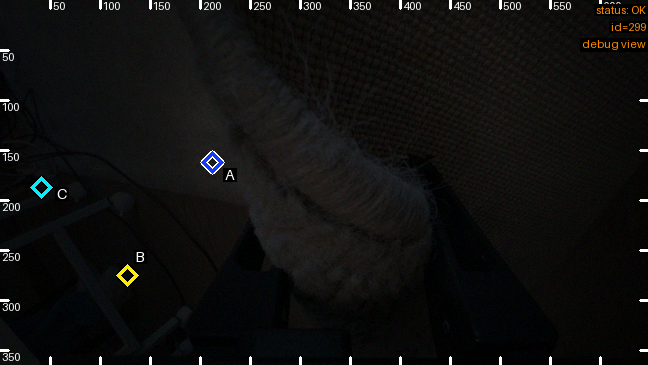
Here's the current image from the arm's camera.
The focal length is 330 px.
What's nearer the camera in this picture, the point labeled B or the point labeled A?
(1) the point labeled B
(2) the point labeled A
2
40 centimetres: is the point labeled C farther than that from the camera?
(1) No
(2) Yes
2
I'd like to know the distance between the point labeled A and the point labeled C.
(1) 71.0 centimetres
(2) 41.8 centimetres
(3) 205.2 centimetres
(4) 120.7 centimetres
1
